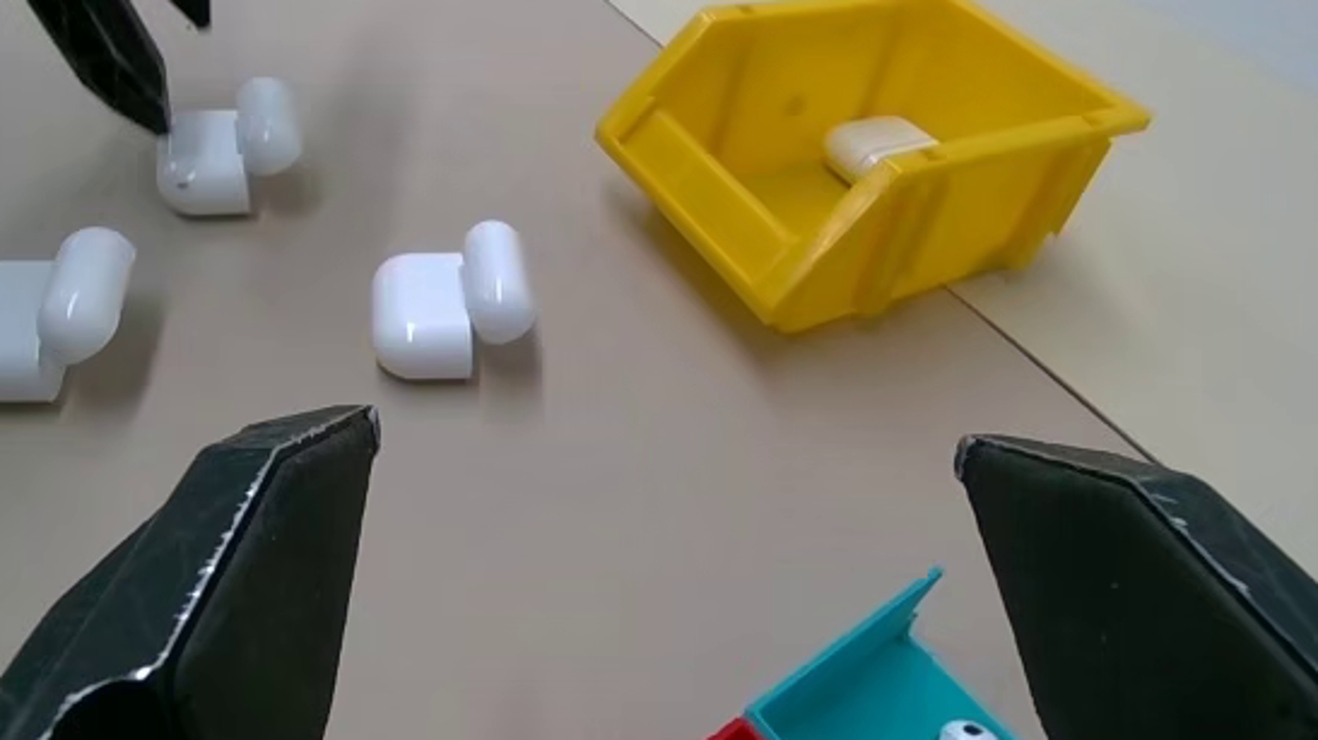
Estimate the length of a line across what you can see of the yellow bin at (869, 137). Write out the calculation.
Actual size ≈ 14.9 cm
Edge pixels: (730, 8), (1009, 267)
Size in the image = sqrt((1009 - 730)^2 + (267 - 8)^2) = 381 px
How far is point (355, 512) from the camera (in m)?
0.094
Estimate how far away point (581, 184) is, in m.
0.376
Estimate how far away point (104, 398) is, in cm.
26.8
